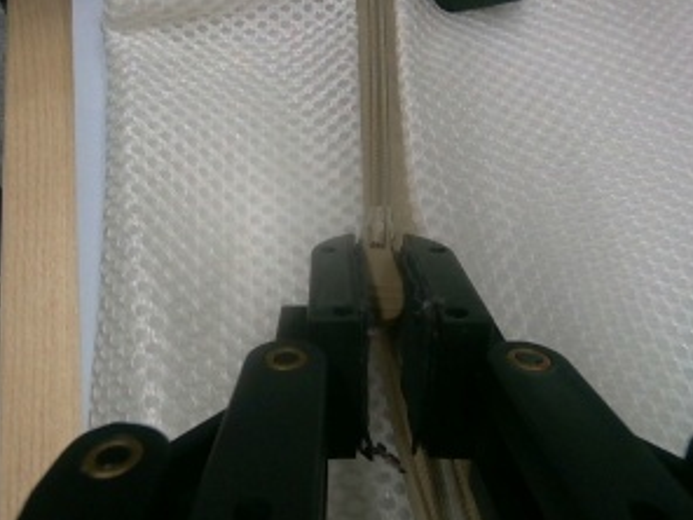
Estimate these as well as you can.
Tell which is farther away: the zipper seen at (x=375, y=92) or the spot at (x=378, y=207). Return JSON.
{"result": "zipper seen at (x=375, y=92)"}
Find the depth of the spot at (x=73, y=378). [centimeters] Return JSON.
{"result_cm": 12.6}
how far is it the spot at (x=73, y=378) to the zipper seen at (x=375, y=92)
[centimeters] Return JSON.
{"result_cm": 10.8}
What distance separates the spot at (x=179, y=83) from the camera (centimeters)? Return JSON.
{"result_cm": 13.3}
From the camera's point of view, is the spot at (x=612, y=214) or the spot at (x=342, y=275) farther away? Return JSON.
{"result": "spot at (x=612, y=214)"}
